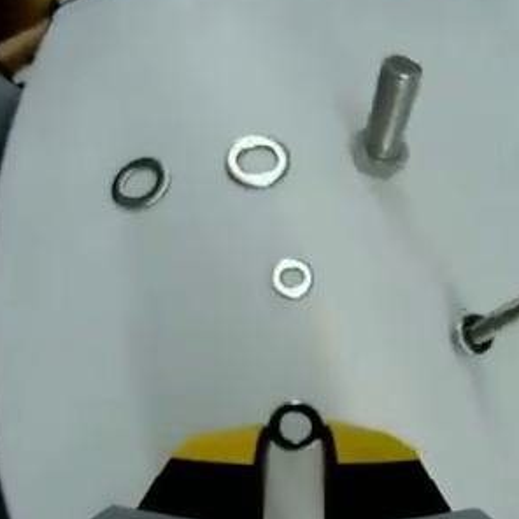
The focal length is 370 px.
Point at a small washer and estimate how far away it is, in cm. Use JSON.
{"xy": [253, 179], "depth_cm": 19.4}
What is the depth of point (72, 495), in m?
0.131
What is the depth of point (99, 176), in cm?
20.2
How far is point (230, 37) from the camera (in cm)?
25.3
